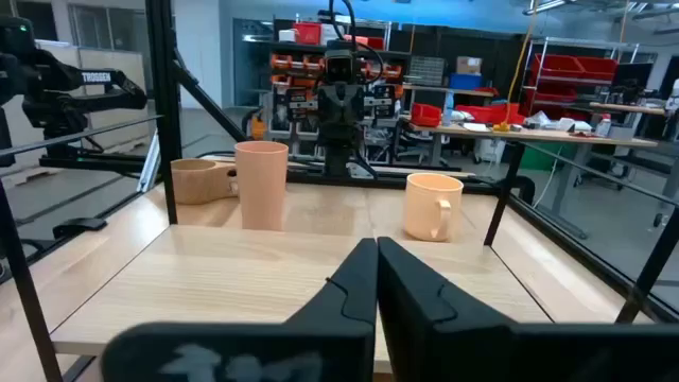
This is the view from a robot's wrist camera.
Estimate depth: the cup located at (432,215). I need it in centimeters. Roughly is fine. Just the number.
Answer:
50
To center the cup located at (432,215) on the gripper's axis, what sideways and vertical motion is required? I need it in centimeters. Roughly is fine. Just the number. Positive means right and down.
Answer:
12, 15
